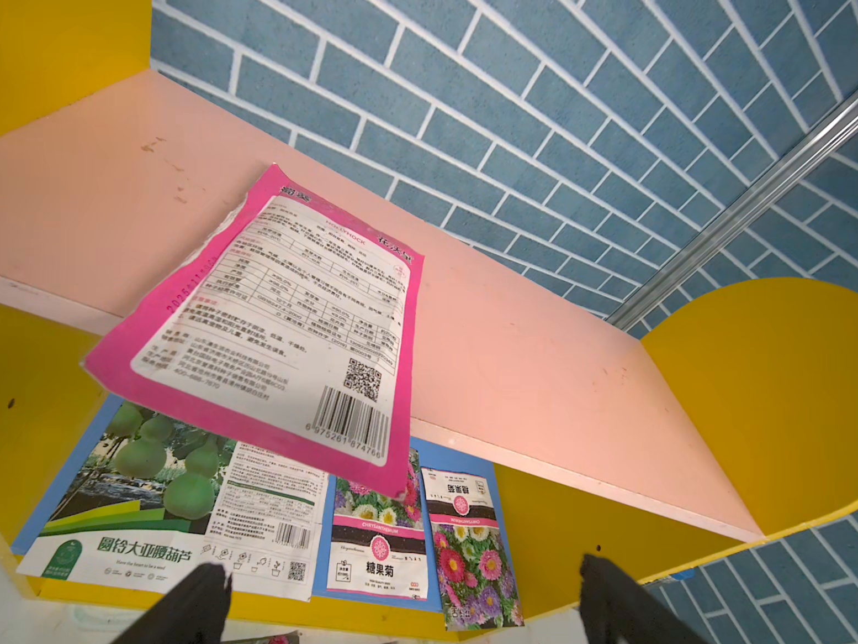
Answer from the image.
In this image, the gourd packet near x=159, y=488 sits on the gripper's left.
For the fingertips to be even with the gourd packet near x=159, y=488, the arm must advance 18.5 centimeters.
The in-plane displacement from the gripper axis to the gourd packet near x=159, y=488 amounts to 21.8 centimeters to the left and 16.2 centimeters down.
